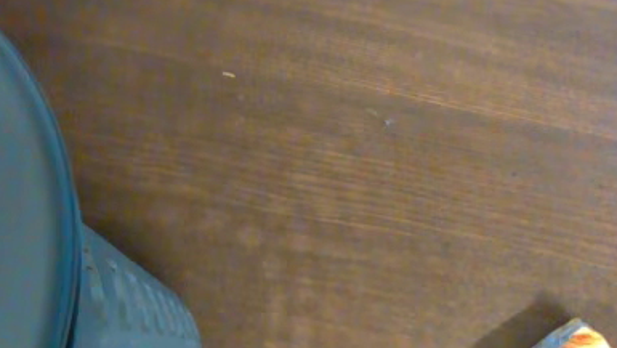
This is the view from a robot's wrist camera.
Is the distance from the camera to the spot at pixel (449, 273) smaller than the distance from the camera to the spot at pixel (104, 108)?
Yes.
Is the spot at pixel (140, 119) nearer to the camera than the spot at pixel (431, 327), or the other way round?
The spot at pixel (431, 327).
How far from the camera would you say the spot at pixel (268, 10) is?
43.4 centimetres.
